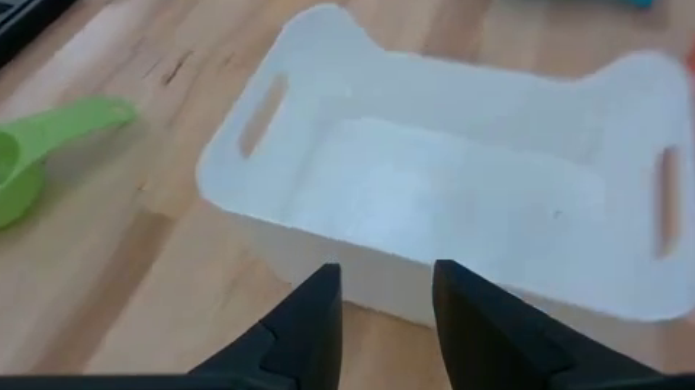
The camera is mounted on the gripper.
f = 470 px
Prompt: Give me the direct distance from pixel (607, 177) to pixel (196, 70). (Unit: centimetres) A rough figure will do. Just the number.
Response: 32

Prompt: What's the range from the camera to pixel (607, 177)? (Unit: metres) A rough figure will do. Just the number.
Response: 0.28

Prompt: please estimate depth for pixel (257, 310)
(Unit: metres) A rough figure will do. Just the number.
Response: 0.26

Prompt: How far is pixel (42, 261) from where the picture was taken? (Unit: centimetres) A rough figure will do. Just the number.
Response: 30

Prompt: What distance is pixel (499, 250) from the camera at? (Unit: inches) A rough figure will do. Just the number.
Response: 11

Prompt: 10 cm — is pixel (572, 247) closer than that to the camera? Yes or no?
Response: no

